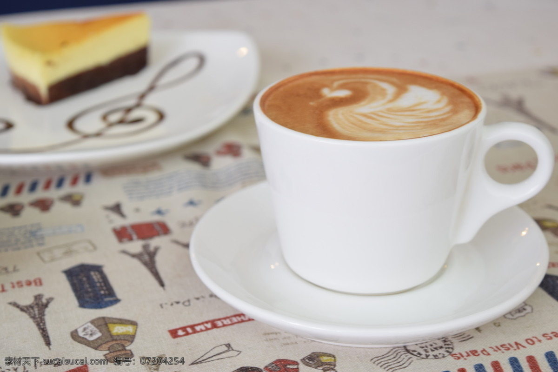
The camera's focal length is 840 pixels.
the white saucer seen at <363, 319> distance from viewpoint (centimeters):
33.6
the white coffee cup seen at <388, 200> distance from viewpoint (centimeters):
33.3
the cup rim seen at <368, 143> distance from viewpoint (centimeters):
31.9
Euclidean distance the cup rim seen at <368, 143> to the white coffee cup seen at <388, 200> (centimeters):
2.8
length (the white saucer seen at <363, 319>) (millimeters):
142
